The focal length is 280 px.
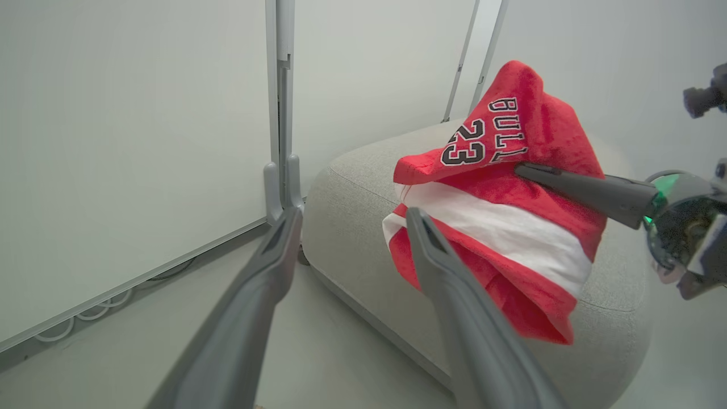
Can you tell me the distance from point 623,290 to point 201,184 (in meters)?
0.73

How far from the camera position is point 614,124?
1.06 meters

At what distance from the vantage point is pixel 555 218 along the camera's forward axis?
17.3cm

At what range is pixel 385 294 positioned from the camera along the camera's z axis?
46.4 cm

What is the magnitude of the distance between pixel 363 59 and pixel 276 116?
348 mm

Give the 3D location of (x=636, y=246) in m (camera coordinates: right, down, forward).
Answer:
(0.398, 0.073, 0.383)

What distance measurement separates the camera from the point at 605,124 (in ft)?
3.54

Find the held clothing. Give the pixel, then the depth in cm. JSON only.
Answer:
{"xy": [511, 187], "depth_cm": 19.9}

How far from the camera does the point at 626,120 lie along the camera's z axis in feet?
3.38

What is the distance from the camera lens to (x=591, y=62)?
3.413ft

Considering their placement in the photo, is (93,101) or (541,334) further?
(93,101)

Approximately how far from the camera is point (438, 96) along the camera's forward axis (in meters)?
1.34

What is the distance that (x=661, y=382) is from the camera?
533 mm

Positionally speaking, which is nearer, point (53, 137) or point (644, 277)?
point (644, 277)

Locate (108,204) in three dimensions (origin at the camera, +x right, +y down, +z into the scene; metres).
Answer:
(-0.446, 0.015, 0.474)

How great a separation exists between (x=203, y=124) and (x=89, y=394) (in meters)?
0.52

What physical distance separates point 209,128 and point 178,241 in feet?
0.86

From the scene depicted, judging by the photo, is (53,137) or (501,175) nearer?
(501,175)
